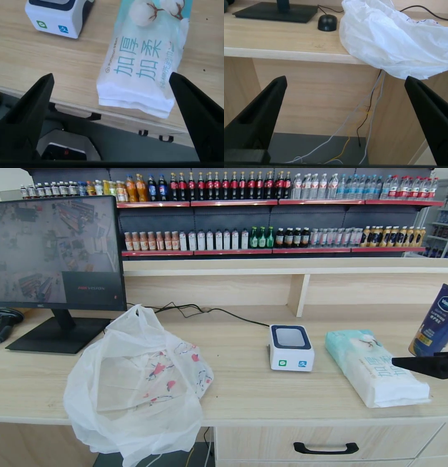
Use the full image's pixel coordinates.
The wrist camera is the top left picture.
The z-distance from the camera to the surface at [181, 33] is 0.232 m.
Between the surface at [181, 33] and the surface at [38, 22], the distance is 0.247 m.
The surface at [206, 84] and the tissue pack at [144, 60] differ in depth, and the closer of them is the tissue pack at [144, 60].
